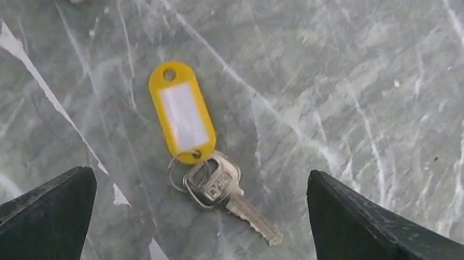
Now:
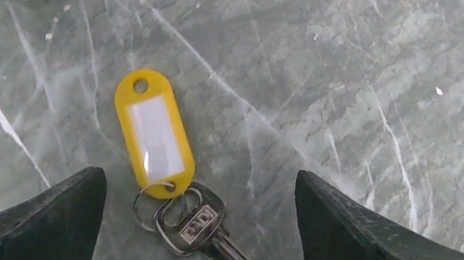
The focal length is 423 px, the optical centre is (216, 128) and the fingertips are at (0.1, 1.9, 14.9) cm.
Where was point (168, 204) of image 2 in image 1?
[195, 169]
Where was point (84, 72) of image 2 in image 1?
[122, 63]
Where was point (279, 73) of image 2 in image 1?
[277, 67]
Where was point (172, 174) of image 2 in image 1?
[198, 144]
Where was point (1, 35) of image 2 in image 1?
[51, 31]
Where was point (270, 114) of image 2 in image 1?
[271, 99]
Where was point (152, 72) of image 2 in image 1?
[179, 63]
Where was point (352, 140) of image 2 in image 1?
[334, 120]
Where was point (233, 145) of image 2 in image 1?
[243, 123]
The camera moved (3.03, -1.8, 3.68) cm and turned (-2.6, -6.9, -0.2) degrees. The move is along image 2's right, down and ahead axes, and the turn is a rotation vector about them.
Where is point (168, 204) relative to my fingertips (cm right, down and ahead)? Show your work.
Same point in image 1: (195, 169)
Lens distortion: small
Without the rotation = (195, 169) rotated by (2.6, 6.9, 0.2) degrees = (246, 150)
Disparity in x = 246 - 168 = 78 px
Pixels from centre = 246 - 216 = 30 px
Depth = (focal length * move right - pixels from centre * move ahead) / disparity = (423 * 3.03 - 30 * 3.68) / 78 = (1281.69 - 110.4) / 78 = 1171.29 / 78 = 15.0 cm
Right of the camera = (x - centre x) * depth / focal length = (168 - 216) * 15.0 / 423 = -1.7 cm
Down from the camera = (y - centre y) * depth / focal length = (204 - 128) * 15.0 / 423 = 2.7 cm
From the fingertips = (right, down, depth) - fingertips = (-1.7, 2.7, 15.0) - (0.1, 1.9, 14.9) = (-1.8, 0.8, 0.1) cm
Is that point where the fingertips would close? yes
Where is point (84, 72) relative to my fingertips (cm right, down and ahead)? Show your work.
Same point in image 1: (122, 63)
Lens distortion: small
Without the rotation = (122, 63) rotated by (2.6, 6.9, 0.2) degrees = (174, 44)
Disparity in x = 174 - 84 = 90 px
Pixels from centre = 174 - 216 = -42 px
Depth = (focal length * move right - pixels from centre * move ahead) / disparity = (423 * 3.03 - (-42) * 3.68) / 90 = (1281.69 - (-154.56)) / 90 = 1436.25 / 90 = 16.0 cm
Right of the camera = (x - centre x) * depth / focal length = (84 - 216) * 16.0 / 423 = -5.0 cm
Down from the camera = (y - centre y) * depth / focal length = (72 - 128) * 16.0 / 423 = -2.1 cm
From the fingertips = (right, down, depth) - fingertips = (-5.0, -2.1, 16.0) - (0.1, 1.9, 14.9) = (-5.1, -4.0, 1.1) cm
Is that point where the fingertips would close? no
